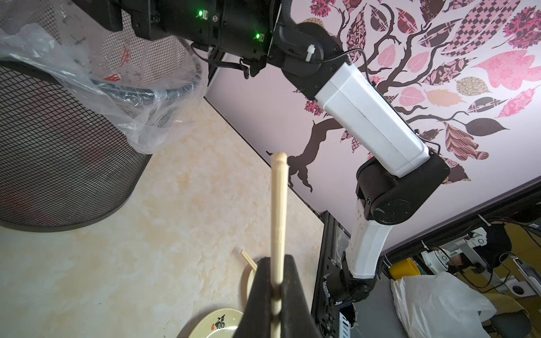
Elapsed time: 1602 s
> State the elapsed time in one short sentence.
The elapsed time is 1602 s.
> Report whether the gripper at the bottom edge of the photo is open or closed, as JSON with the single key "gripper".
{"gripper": "closed"}
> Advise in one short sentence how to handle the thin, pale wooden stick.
Grip it gently but firmly so it doesn't slip or snap.
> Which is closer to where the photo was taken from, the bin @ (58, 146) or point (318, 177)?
the bin @ (58, 146)
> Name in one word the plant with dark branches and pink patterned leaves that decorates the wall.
Tree
